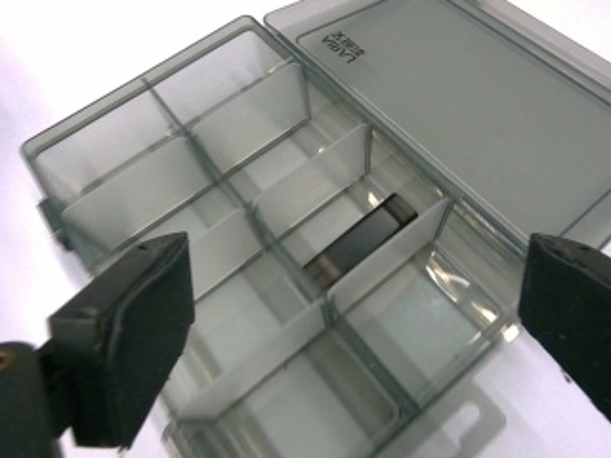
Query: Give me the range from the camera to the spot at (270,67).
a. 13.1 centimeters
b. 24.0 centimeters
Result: b.
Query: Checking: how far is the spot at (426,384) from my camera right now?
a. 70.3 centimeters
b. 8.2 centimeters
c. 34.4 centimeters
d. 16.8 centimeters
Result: d.
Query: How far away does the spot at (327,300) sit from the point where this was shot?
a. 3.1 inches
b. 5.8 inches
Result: b.
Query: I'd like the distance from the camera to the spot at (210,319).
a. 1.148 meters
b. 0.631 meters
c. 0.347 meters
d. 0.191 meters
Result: d.
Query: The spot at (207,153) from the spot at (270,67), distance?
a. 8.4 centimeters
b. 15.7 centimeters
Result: a.
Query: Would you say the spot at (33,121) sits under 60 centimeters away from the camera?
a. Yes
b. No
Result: a.
